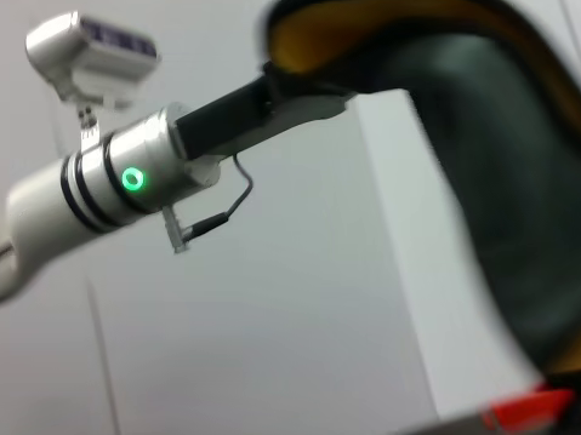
<question>From the spot at pixel (413, 156), how far is the spot at pixel (315, 160)? Use m. Tell me briefly.</question>
<answer>Somewhere around 0.128 meters.</answer>
<question>How far is it from the spot at pixel (485, 351) over to the spot at pixel (354, 287)? Use m. Tell me briefly.</question>
<answer>Just about 0.184 meters.</answer>
<question>What's the range from the camera to the spot at pixel (485, 351)? Use m. Answer in a sentence.</question>
<answer>I'd estimate 0.821 meters.</answer>
<question>From this vantage point, how far off is the spot at pixel (354, 287)? Use m. Answer in a sentence.</question>
<answer>The spot at pixel (354, 287) sits about 0.923 meters away.</answer>
<question>What is the depth value of the spot at pixel (413, 156)? Use m. Tell me briefly.</question>
<answer>Approximately 0.899 meters.</answer>
<question>If I'm looking through this camera, how far away is the spot at pixel (315, 160)? Use m. Answer in a sentence.</question>
<answer>It's roughly 0.948 meters from the lens.</answer>
<question>how far away is the spot at pixel (376, 398) from the camera in this shot
Use m. Tell me briefly.</question>
<answer>Roughly 0.896 meters.</answer>
<question>camera to the spot at pixel (425, 368) distance pls
Use m. Answer in a sentence.</question>
<answer>The spot at pixel (425, 368) sits about 0.932 meters away.</answer>
